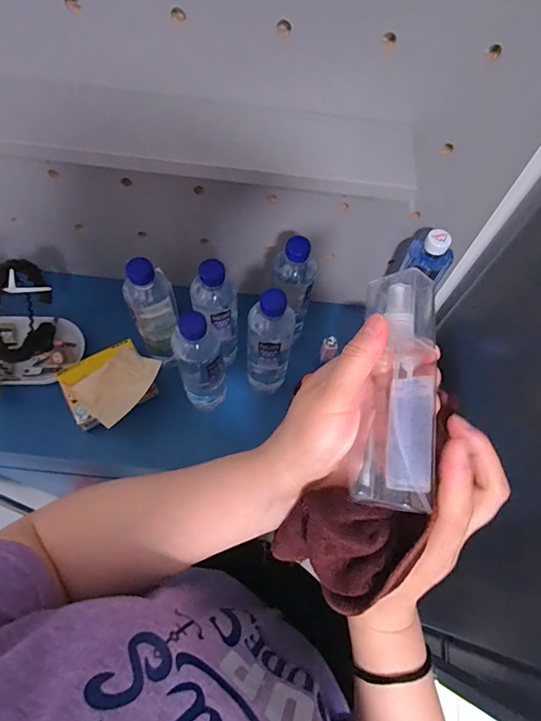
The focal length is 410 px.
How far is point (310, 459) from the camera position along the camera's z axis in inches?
9.55

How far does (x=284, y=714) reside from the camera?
242 mm

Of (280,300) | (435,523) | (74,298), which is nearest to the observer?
(435,523)

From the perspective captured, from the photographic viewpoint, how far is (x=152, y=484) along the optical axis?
0.32m

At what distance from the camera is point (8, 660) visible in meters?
0.20

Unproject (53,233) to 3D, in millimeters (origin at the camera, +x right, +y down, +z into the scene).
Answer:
(-365, -213, 690)

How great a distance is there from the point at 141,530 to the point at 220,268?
319 millimetres

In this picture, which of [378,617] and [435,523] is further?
[378,617]

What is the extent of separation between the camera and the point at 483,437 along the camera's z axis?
24.7cm

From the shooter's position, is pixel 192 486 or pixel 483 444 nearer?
pixel 483 444

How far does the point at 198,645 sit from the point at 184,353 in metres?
0.33

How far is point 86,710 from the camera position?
7.16 inches

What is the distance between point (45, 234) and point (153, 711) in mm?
705

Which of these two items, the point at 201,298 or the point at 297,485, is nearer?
the point at 297,485

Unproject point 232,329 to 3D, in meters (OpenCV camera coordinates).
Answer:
(-0.056, -0.046, 0.610)

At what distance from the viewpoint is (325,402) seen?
0.24 m

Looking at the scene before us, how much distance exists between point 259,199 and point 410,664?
1.849ft

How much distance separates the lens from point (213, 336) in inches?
22.44

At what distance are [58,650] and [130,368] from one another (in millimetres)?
448

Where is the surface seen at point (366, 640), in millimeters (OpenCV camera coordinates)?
(66, 192, 281)

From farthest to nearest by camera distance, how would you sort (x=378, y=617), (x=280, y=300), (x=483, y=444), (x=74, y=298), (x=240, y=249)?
1. (x=74, y=298)
2. (x=240, y=249)
3. (x=280, y=300)
4. (x=378, y=617)
5. (x=483, y=444)

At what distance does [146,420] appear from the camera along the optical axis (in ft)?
2.30

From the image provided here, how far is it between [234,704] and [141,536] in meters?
0.12
